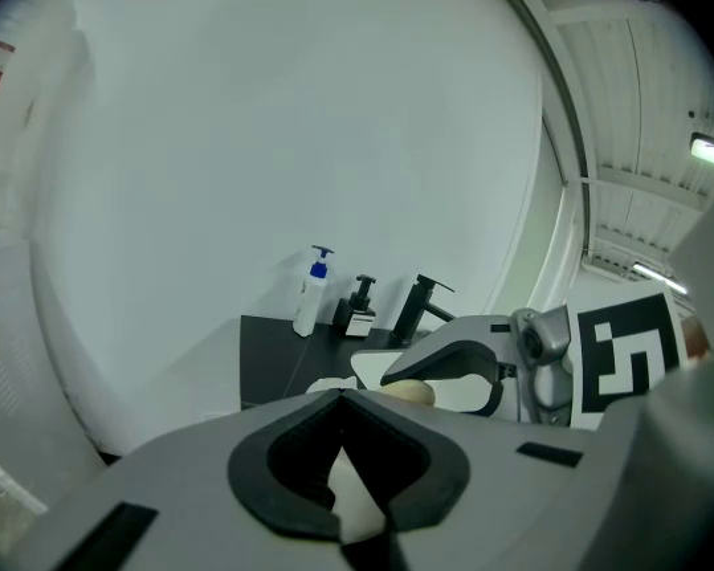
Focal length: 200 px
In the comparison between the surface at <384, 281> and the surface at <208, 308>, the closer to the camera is the surface at <208, 308>.
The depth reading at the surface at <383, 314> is 561 millimeters.
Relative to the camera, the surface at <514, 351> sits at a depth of 114 millimeters.
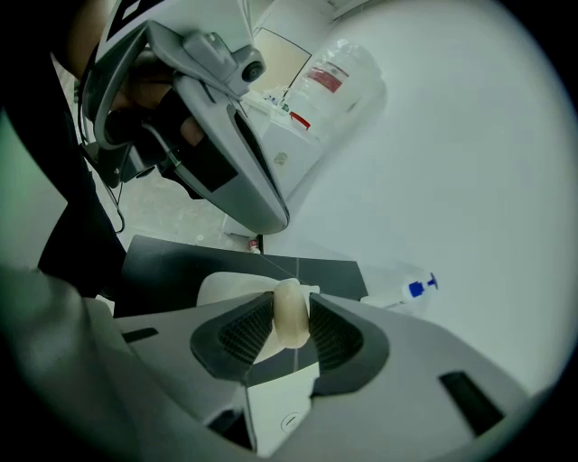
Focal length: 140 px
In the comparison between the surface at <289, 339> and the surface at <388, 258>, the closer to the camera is the surface at <289, 339>.
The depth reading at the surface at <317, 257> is 528 millimeters.
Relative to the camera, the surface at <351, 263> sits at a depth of 356 millimeters.
